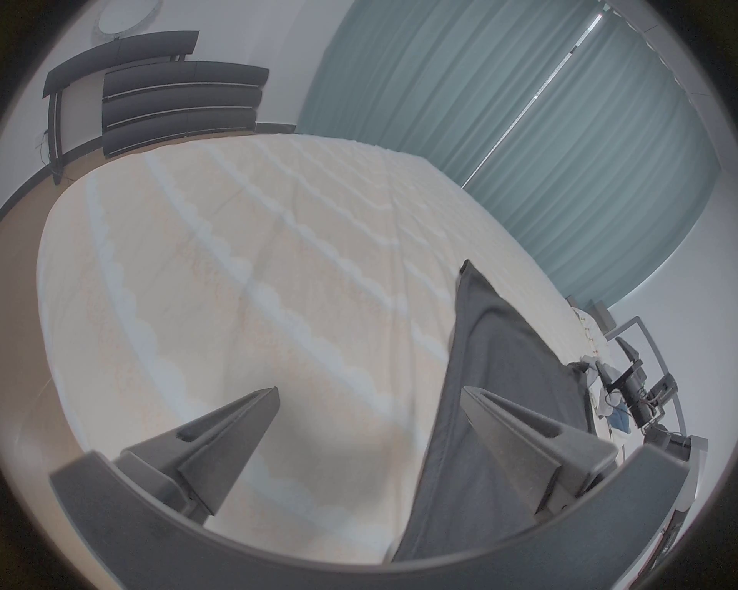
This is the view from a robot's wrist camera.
The distance from the camera to the spot at pixel 300,163 is 26.6 centimetres.
Between the spot at pixel 347,321 and the spot at pixel 318,229, the greater distance from the camera belongs to the spot at pixel 318,229.
In camera coordinates, the spot at pixel 477,262 has a depth of 36.5 centimetres.
The z-distance from the camera to the spot at pixel 331,451 is 9.2 centimetres.
The vector from the spot at pixel 477,262 to the spot at pixel 331,451 has a length of 39.3 centimetres.
The spot at pixel 260,415 has a depth from the camera of 7.4 centimetres.
The spot at pixel 298,248 sits 16.6 centimetres from the camera.
